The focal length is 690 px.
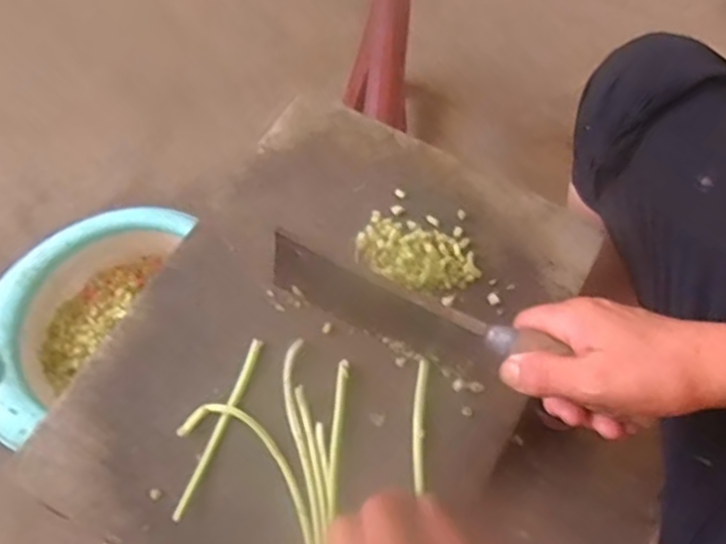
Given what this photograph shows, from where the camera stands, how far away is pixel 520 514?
785 mm

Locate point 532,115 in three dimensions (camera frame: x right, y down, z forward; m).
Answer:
(0.250, -0.230, 0.992)

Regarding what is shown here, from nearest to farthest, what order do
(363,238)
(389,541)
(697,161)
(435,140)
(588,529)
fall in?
(389,541) → (697,161) → (363,238) → (588,529) → (435,140)

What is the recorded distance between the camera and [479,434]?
0.472 meters

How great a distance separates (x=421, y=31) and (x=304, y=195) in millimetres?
587

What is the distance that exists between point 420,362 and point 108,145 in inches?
27.52

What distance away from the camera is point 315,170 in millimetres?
551

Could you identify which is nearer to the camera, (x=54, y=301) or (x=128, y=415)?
(x=128, y=415)

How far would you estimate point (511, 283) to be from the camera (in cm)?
50.5

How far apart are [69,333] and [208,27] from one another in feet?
1.632

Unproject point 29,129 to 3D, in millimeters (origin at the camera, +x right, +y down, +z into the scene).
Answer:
(-460, -199, 1011)

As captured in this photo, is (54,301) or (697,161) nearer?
(697,161)

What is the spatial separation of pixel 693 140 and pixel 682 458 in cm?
21.5

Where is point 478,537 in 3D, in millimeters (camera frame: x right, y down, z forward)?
(131, 299, 777)

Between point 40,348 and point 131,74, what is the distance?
0.416m

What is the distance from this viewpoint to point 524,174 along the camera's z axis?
0.936 metres

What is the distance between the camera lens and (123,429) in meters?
0.476

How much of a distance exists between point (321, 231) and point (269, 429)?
148 millimetres

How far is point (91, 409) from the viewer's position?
48.1 cm

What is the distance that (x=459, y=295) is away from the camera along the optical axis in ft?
1.644

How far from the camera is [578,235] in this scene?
1.711ft

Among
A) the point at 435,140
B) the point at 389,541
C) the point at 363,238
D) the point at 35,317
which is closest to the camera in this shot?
the point at 389,541

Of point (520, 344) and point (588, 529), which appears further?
point (588, 529)
